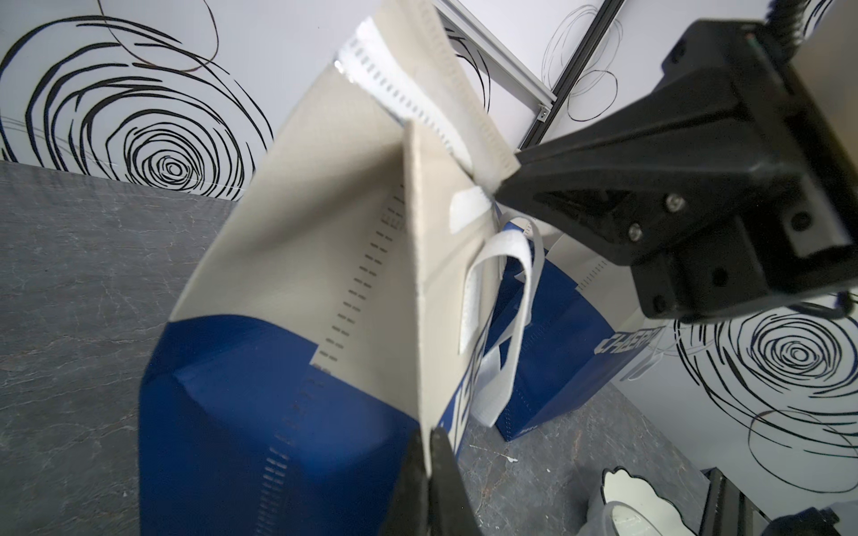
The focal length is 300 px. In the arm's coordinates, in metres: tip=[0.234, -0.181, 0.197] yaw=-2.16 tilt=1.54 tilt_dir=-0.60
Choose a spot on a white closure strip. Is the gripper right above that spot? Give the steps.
White closure strip: pixel (371, 68)
Going straight down, the gripper lands at: (426, 440)
Offset right in the picture ≈ -0.056 m
Offset up in the picture ≈ 0.023 m
Picture right, in the arm's axes = (cos(yaw), sin(yaw)) = (cos(-2.16), sin(-2.16)) = (-0.556, -0.831)
Picture up, in the arm's axes = (-sin(yaw), cos(yaw)) = (0.831, -0.556)
Move = offset right × picture right + offset up × picture up = -0.056 × (-0.556, -0.831) + 0.023 × (0.831, -0.556) = (0.050, 0.034) m
Target = tip + move = (0.234, -0.181) + (0.050, 0.034) = (0.284, -0.147) m
Length of the move = √(0.050² + 0.034²) = 0.060 m
Lined up (within 0.02 m)? 0.060 ≥ 0.02, so no
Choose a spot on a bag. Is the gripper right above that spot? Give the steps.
Bag: pixel (588, 332)
Going straight down, the gripper lands at: (426, 440)
Offset right in the picture ≈ 0.207 m
Offset up in the picture ≈ 0.192 m
Picture right, in the arm's axes = (cos(yaw), sin(yaw)) = (cos(-2.16), sin(-2.16)) = (-0.556, -0.831)
Picture up, in the arm's axes = (-sin(yaw), cos(yaw)) = (0.831, -0.556)
Move = offset right × picture right + offset up × picture up = 0.207 × (-0.556, -0.831) + 0.192 × (0.831, -0.556) = (0.044, -0.279) m
Target = tip + move = (0.234, -0.181) + (0.044, -0.279) = (0.278, -0.460) m
Length of the move = √(0.044² + (-0.279)²) = 0.282 m
Lined up (within 0.02 m)? 0.282 ≥ 0.02, so no
